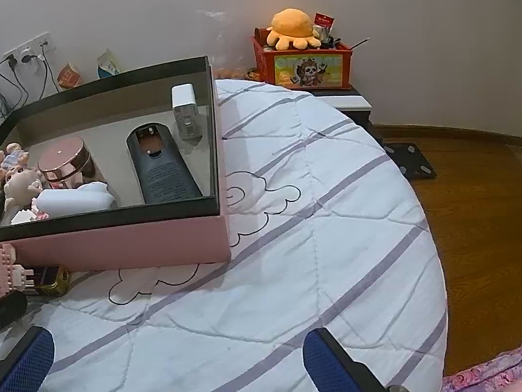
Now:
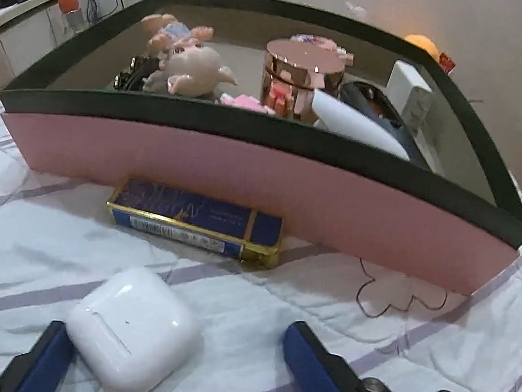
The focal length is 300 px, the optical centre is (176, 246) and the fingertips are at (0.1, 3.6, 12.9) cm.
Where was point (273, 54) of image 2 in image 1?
[41, 168]
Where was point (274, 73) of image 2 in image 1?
[47, 178]
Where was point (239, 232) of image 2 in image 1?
[38, 282]
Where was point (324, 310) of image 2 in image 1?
[90, 308]
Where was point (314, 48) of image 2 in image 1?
[66, 144]
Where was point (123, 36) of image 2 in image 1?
out of view
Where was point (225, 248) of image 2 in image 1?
[38, 292]
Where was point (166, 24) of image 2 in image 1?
[7, 155]
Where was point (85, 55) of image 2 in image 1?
out of view
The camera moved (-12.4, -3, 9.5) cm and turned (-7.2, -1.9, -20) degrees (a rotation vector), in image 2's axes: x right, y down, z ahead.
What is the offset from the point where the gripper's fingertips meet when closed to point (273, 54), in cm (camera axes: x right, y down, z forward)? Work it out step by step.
Match in image 1: (41, 168)
Lens distortion: too large to triangulate
Depth by eye ≈ 12.7 cm
Right of the camera ≈ 5.0 cm
Down from the camera ≈ -10.0 cm
Offset = (right, down, depth) - fingertips = (5.0, -10.0, 12.7) - (0.1, 3.6, 12.9) = (4.9, -13.6, -0.2) cm
Would closing now pinch that exact spot? no
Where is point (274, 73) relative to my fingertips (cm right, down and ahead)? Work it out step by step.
Match in image 1: (47, 178)
Lens distortion: too large to triangulate
Depth by eye ≈ 13.4 cm
Right of the camera ≈ 5.2 cm
Down from the camera ≈ -9.2 cm
Offset = (right, down, depth) - fingertips = (5.2, -9.2, 13.4) - (0.1, 3.6, 12.9) = (5.1, -12.8, 0.5) cm
Would closing now pinch that exact spot? no
